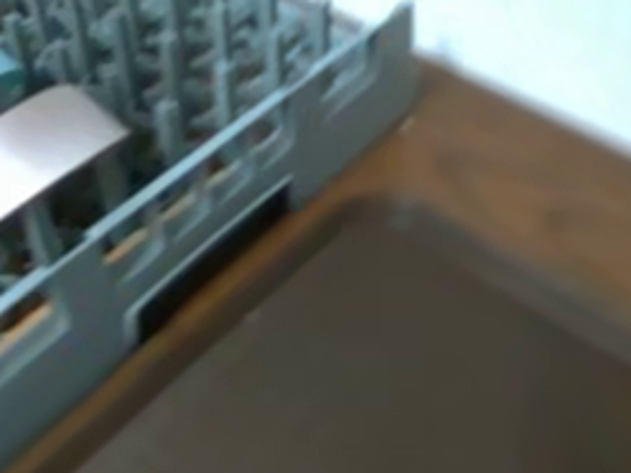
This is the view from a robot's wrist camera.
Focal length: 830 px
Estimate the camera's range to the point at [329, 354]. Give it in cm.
approx. 50.4 cm

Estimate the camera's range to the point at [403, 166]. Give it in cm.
approx. 62.4 cm

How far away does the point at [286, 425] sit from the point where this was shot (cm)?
approx. 47.3 cm

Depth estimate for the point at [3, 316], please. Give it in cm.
approx. 44.9 cm

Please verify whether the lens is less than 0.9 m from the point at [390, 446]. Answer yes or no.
yes

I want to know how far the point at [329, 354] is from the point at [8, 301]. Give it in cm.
approx. 18.9 cm

